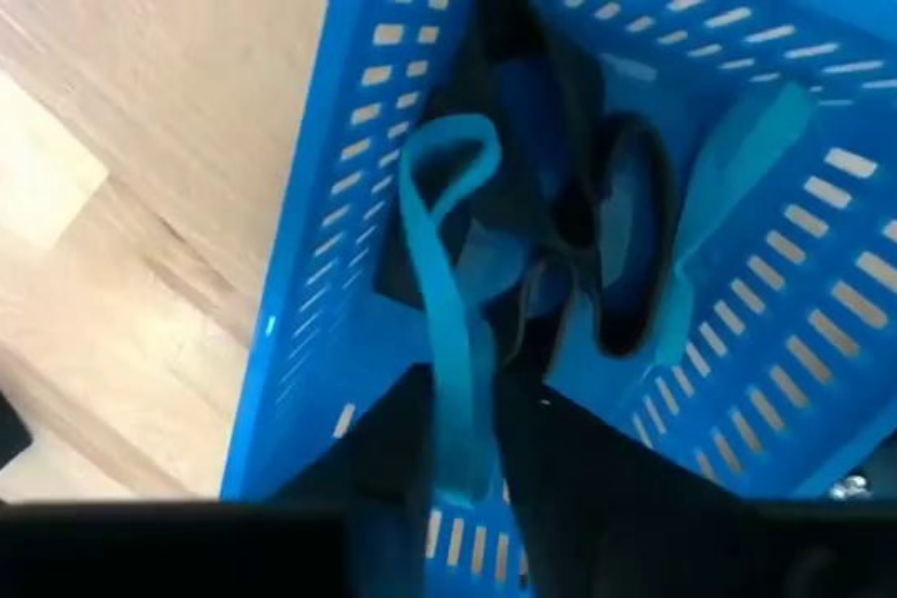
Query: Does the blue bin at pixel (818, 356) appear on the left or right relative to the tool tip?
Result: right
